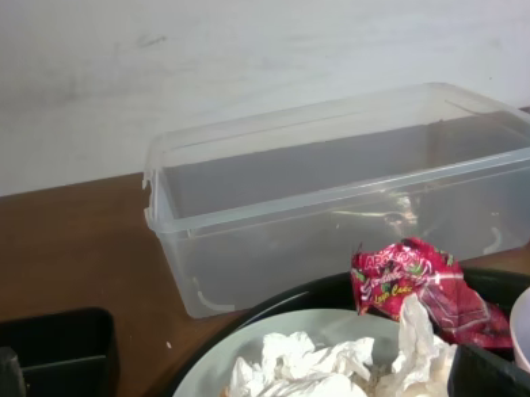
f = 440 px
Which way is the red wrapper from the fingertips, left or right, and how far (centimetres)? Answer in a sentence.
Lining my fingers up with the red wrapper takes a sideways move of 11.2 cm right.
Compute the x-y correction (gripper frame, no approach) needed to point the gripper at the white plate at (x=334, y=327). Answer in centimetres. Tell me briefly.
Move the gripper 6.6 cm right and 13.2 cm down.
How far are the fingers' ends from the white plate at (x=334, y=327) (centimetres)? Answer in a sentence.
Measured from the fingertips, the white plate is 22.4 cm away.
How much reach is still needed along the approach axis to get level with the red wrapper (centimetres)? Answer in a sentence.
The along-axis distance from the fingertips to the red wrapper works out to 17.4 cm.
